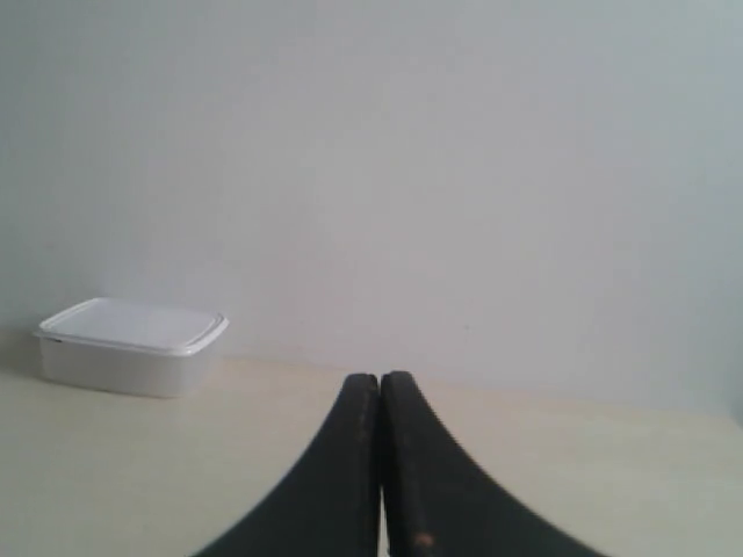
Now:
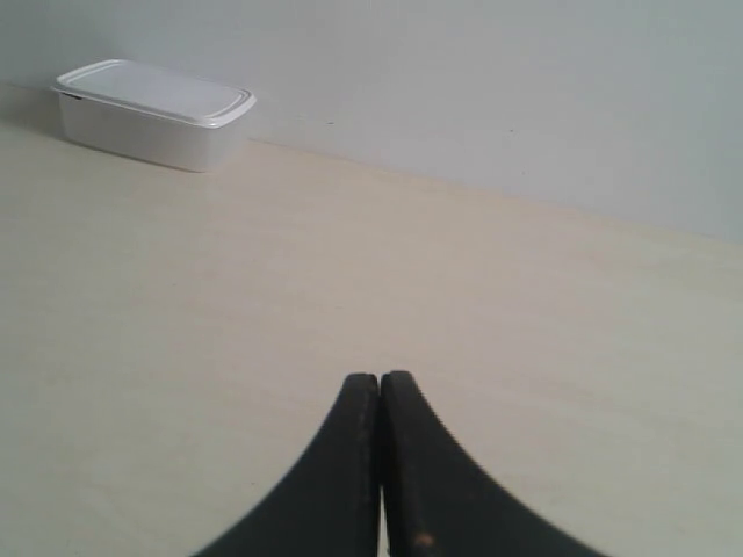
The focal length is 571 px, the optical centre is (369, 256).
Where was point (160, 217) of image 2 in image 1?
[135, 453]
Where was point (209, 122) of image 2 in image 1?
[184, 350]
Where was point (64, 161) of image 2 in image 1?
[41, 404]
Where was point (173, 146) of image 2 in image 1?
[149, 376]
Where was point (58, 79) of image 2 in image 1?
[40, 325]
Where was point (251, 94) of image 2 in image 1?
[224, 317]
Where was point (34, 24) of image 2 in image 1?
[20, 274]
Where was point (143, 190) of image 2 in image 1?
[118, 425]
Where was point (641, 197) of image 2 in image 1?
[599, 375]
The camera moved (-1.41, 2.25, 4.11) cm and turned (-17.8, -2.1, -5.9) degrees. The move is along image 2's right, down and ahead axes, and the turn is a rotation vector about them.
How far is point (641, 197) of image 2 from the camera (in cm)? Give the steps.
In image 1: (599, 375)
Lens distortion: small
Corrected for the turn = (599, 375) rotated by (17.8, 2.1, 5.9) degrees = (614, 220)
Shift in x = 614 − 641 = -27 px
Pixels from centre = 614 − 369 = 245 px
Depth = (focal length × move right − pixels from centre × move ahead) / shift = (571 × (-1.41) − 245 × 4.11) / (-27) = (-805.11 − 1006.95) / (-27) = -1812.06 / (-27) = 67.1 cm
